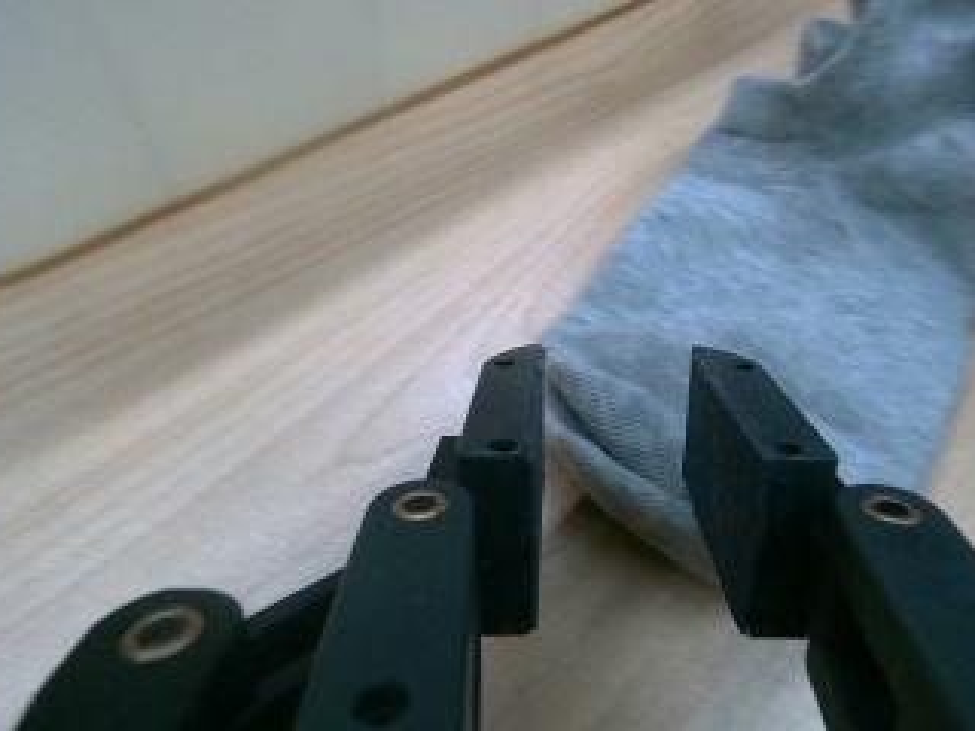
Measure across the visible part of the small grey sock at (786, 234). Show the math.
Real size ~ 8.1 cm
Endpoints: (690, 162), (962, 367)
Size in pixels = sqrt((962 - 690)**2 + (367 - 162)**2) = 341 px
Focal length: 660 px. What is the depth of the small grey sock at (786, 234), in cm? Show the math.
Depth = focal length * real size / size in pixels = 660 * 8.1 / 341 = 15.7 cm
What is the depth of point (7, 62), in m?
0.108
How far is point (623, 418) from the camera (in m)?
0.104
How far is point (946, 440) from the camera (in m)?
0.133
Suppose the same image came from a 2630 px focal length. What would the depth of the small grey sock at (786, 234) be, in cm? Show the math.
Depth = focal length * real size / size in pixels = 2630 * 8.1 / 341 = 62.5 cm
